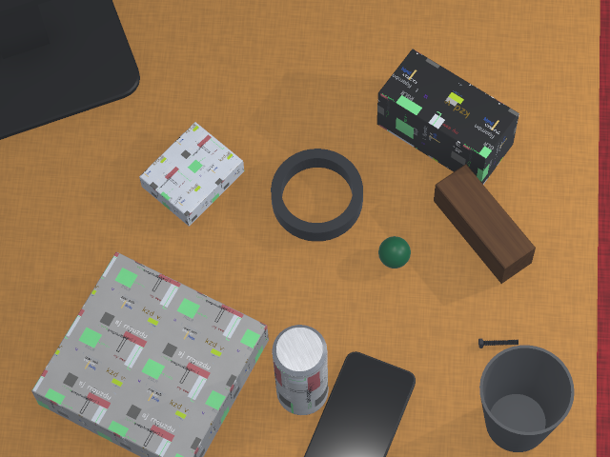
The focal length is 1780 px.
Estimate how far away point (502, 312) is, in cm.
186.8
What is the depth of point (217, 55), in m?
1.994
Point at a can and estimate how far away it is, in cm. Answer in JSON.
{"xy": [300, 369], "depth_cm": 170.7}
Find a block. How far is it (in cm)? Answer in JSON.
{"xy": [483, 224], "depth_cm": 185.8}
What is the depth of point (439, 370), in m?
1.844
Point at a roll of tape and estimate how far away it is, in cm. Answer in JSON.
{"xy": [311, 162], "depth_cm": 192.4}
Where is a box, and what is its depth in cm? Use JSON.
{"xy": [192, 173], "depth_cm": 190.7}
